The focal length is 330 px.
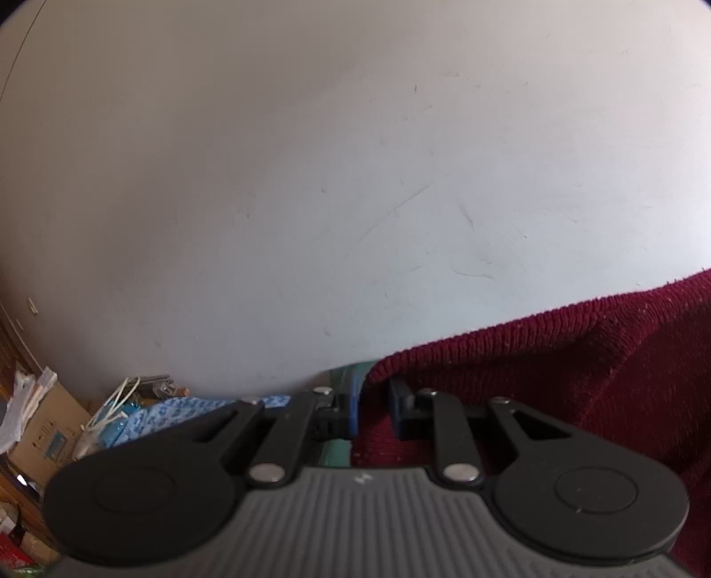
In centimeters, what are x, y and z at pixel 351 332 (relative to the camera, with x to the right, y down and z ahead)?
(-1.0, 8.1, 64.1)

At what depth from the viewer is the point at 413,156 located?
431 millimetres

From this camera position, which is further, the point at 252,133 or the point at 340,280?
the point at 340,280

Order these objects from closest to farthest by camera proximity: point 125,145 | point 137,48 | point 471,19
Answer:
point 471,19, point 137,48, point 125,145

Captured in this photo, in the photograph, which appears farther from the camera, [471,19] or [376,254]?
[376,254]

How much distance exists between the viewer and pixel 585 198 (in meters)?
0.380

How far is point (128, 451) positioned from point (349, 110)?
46.3cm

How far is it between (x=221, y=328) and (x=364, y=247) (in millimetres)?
417

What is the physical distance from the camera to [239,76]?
414mm

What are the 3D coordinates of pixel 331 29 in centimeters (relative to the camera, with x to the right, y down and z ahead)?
(-3.5, -35.9, 34.8)

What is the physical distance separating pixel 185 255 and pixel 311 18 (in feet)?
1.706

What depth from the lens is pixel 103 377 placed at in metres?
0.905

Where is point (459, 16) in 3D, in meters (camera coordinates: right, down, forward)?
(0.131, -0.350, 0.297)

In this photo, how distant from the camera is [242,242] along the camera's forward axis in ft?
1.934

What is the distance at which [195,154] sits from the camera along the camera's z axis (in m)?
0.508

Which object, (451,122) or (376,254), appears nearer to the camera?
(451,122)

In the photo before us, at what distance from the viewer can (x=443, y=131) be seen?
0.399 metres

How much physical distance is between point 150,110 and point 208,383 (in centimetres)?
72.9

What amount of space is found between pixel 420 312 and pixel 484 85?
384 mm

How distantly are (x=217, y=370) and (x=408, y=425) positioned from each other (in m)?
0.844

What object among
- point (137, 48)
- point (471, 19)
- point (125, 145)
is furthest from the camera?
point (125, 145)

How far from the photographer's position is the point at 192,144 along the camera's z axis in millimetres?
499

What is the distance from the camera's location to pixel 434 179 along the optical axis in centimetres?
44.1
